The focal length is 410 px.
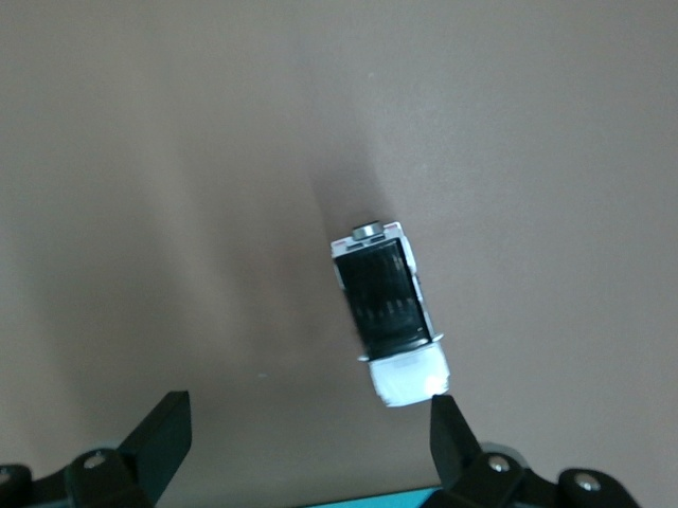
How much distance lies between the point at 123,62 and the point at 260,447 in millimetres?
305

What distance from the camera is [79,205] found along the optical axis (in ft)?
1.00

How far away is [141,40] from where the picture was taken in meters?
0.29

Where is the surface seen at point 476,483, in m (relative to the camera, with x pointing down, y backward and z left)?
(0.055, -0.098, -0.032)

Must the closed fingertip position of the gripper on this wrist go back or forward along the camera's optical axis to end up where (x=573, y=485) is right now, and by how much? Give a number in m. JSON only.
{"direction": "back", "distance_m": 0.068}

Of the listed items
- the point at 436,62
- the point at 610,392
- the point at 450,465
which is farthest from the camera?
the point at 610,392

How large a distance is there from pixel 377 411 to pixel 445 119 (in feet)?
0.72

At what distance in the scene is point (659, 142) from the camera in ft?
0.90

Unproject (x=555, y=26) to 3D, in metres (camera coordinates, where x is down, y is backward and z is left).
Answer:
(-0.151, -0.268, -0.141)

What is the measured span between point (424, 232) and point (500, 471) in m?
0.20

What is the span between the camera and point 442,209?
28.9cm

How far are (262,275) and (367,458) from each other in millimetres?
165

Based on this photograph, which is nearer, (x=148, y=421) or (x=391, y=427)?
(x=148, y=421)

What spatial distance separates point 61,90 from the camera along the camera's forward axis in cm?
29.4

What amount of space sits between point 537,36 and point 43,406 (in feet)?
1.52

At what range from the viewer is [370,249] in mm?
250

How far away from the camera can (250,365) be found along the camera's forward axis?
0.32 metres

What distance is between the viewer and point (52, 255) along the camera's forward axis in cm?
31.3

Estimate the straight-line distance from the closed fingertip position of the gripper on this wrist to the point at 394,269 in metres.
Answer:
0.11

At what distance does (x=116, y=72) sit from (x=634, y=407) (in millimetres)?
450

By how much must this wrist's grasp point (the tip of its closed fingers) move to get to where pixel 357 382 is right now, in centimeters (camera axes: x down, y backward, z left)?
(3.7, -14.7, -2.3)

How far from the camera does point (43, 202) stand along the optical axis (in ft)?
1.01

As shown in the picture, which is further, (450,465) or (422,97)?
(422,97)

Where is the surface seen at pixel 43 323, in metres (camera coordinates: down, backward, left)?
(0.054, -0.321, 0.236)

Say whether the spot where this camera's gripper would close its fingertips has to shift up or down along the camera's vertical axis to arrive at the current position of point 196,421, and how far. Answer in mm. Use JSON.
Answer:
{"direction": "down", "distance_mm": 73}

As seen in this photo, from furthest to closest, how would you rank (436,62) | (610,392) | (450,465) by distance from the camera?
(610,392)
(436,62)
(450,465)

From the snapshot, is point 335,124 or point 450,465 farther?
point 335,124
